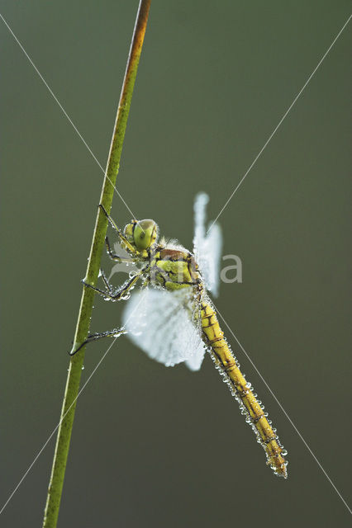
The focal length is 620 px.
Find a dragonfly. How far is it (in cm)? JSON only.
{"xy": [182, 312], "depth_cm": 7.8}
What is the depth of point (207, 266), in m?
0.084
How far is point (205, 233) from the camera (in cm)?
8.5
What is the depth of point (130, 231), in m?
0.076
